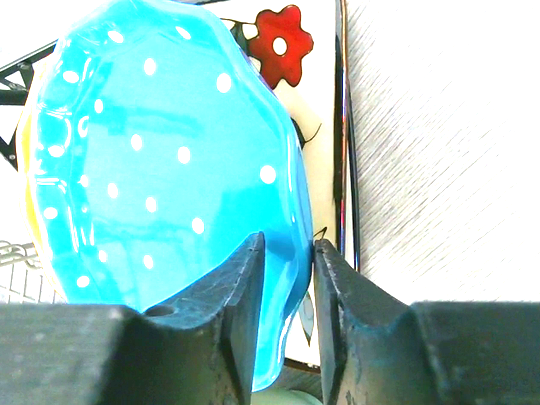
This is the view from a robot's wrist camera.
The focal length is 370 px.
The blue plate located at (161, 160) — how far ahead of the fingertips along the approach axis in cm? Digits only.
5.0

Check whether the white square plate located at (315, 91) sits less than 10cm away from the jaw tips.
yes

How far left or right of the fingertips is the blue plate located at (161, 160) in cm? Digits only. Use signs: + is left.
6.3

